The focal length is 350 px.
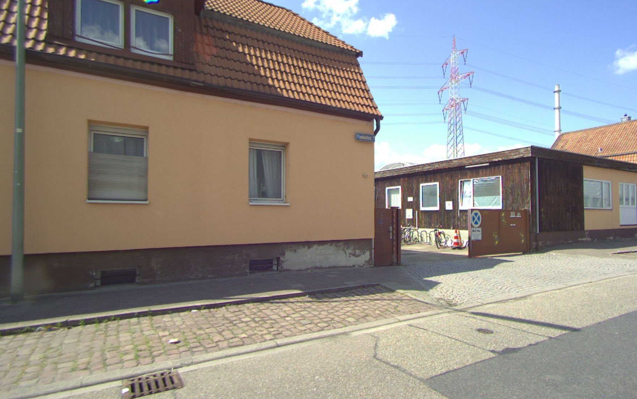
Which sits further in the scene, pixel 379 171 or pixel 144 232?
pixel 379 171

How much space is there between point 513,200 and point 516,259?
4627mm

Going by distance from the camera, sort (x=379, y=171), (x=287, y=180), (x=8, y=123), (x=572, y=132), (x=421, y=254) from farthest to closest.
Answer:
(x=572, y=132) → (x=379, y=171) → (x=421, y=254) → (x=287, y=180) → (x=8, y=123)

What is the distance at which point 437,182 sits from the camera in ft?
60.1

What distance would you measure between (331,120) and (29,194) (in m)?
6.49

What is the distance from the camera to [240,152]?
26.5ft

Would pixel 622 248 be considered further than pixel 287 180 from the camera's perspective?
Yes

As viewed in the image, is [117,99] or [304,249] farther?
[304,249]

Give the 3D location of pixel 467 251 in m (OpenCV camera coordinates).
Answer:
(5.33, 1.78, 12.57)

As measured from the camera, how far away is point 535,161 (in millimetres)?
14673

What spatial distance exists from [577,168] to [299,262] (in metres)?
14.9

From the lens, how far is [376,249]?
34.1ft

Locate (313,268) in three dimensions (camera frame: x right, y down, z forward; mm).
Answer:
(-138, 1655, 8904)

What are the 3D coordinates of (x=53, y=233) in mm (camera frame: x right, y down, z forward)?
(-4702, 584, 6402)

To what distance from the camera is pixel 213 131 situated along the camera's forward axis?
784 cm

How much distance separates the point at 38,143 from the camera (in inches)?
248

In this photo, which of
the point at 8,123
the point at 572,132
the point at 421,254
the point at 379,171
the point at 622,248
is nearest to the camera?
the point at 8,123

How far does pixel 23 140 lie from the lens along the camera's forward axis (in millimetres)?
6188

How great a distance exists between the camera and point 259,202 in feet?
27.2

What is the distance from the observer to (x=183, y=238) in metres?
7.45

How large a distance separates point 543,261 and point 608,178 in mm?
11260

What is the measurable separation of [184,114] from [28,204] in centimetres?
312

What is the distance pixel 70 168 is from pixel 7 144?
93cm
